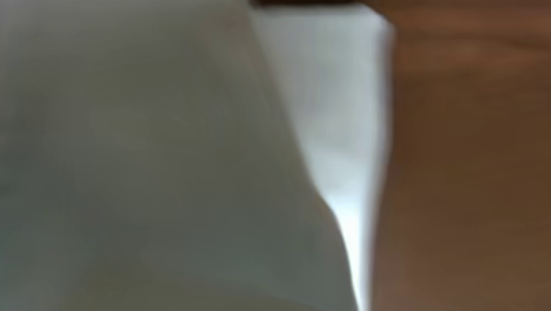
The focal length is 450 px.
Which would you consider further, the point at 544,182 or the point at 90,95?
the point at 544,182

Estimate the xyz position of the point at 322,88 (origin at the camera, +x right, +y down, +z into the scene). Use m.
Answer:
(0.021, -0.029, 0.203)

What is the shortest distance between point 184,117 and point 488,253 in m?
0.159

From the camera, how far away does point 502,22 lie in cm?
21.8

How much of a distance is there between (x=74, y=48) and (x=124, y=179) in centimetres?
5.7

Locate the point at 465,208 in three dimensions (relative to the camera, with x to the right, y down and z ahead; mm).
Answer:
(92, 26, 214)

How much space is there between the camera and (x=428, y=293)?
0.692ft

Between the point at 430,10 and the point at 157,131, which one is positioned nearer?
the point at 157,131

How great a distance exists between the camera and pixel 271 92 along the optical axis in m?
0.200

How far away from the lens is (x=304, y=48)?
203mm

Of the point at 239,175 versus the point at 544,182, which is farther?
the point at 544,182

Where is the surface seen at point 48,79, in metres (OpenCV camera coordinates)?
(-0.093, -0.031, 0.185)

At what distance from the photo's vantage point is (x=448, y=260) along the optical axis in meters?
0.213

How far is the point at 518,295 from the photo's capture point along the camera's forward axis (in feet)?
0.711

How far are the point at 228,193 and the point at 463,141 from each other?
4.52 inches

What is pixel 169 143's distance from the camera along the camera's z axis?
0.627 ft

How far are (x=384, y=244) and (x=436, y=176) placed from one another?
0.041 metres

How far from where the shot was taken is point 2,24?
0.605ft

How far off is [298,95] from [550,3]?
133mm

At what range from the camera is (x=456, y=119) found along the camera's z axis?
21.4 cm

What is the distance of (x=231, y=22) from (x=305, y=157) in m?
0.067
